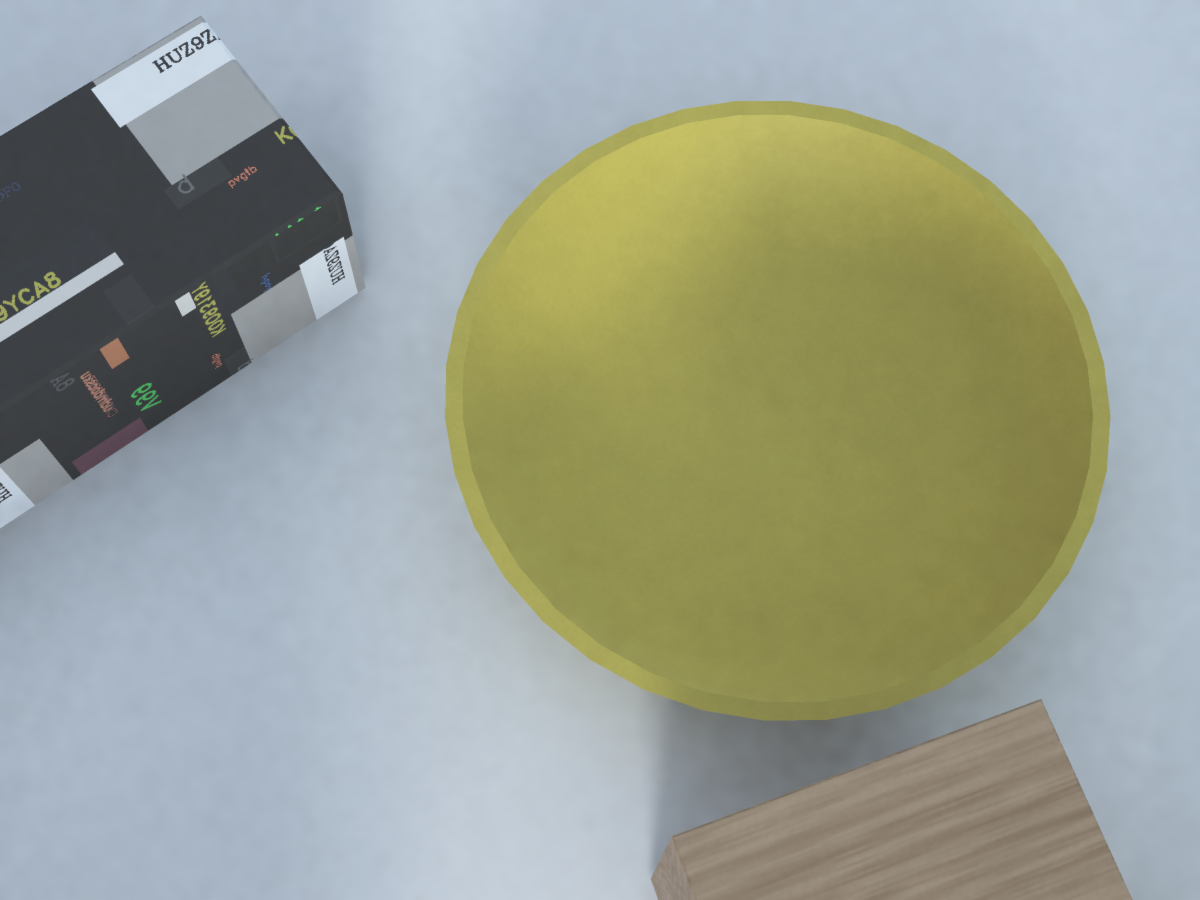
The camera sees the spot at pixel (x=264, y=75) at a depth of 344 mm.
By my estimate, the spot at pixel (x=1171, y=670) is 307 mm from the camera.
In camera coordinates, the bowl at (x=777, y=410) has a depth of 318 mm.
The camera depth at the spot at pixel (x=197, y=150) is 294 mm.
